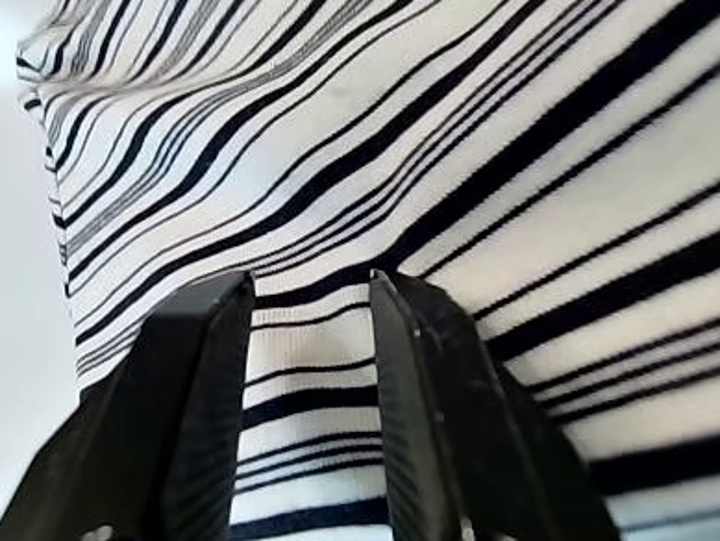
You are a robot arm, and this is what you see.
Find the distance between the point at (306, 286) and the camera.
Roughly 11.8 centimeters
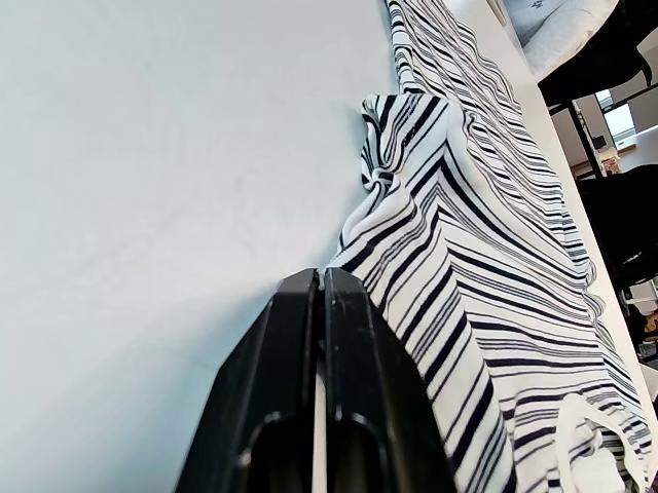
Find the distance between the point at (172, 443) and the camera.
Roughly 7.1 centimeters
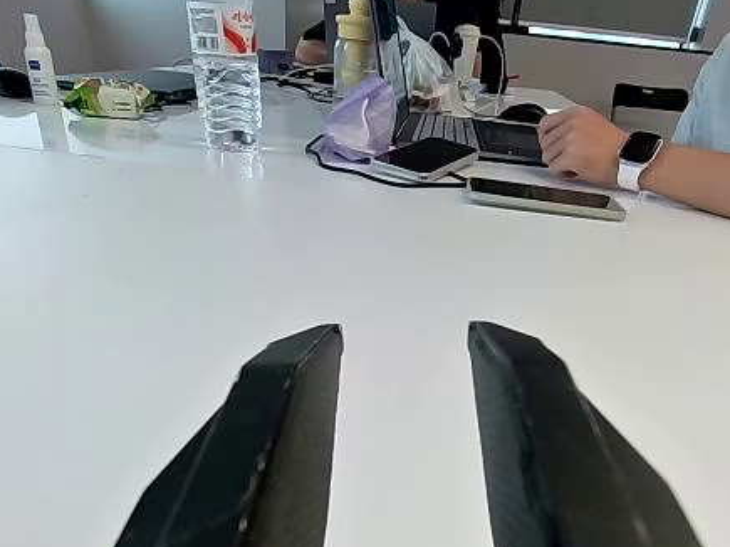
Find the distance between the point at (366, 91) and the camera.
Roughly 63.3 centimeters
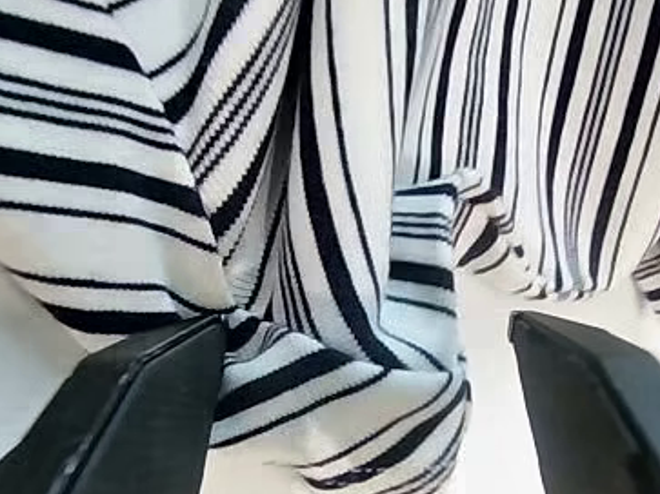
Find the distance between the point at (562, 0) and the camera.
Roughly 15.1 centimeters
